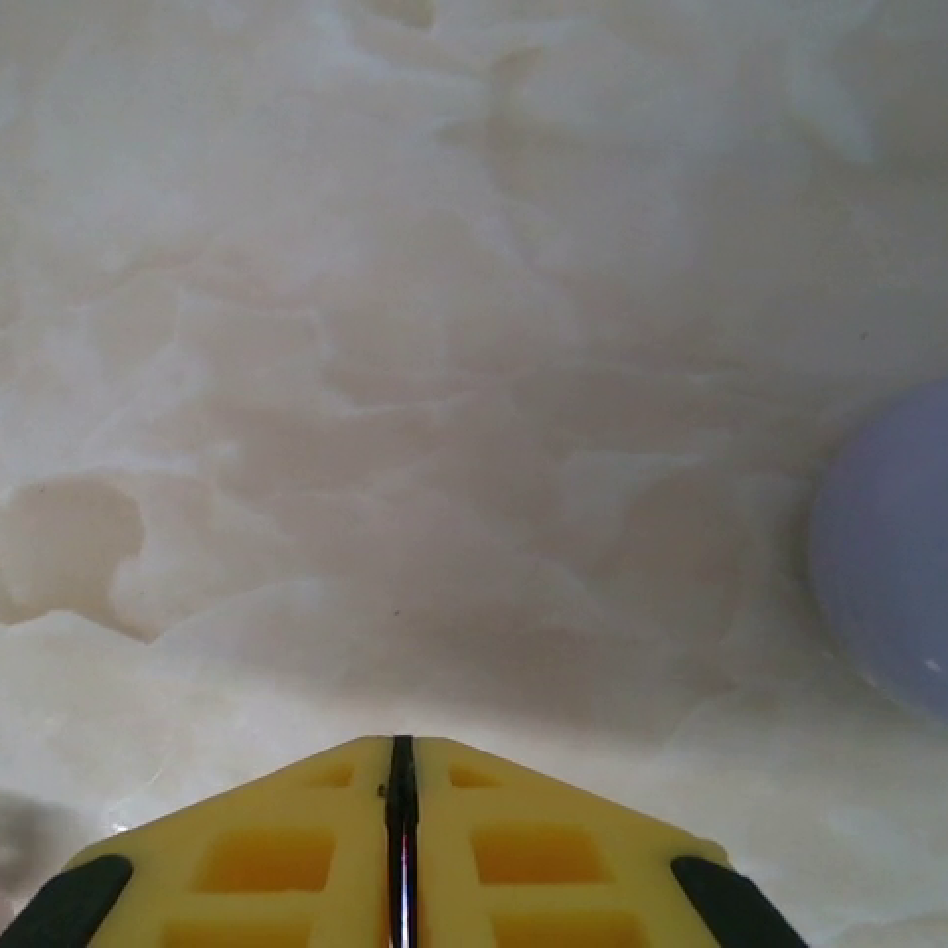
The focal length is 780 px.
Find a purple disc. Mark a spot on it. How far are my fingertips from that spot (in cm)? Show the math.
Where the fingertips would meet: pixel (406, 775), depth ~ 9.3 cm
Purple disc: pixel (921, 524), depth ~ 9.7 cm
Ahead = object depth - fingertip depth = 9.7 - 9.3 = 0.4 cm
Right of the fingertips ~ 6.5 cm
Down from the fingertips ~ -3.0 cm
Straight-line distance = sqrt(ahead**2 + right**2 + down**2) = sqrt(0.4**2 + 6.5**2 + (-3.0)**2) = 7.2 cm
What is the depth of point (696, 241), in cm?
11.7
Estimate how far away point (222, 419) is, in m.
0.130
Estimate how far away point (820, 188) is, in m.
0.114
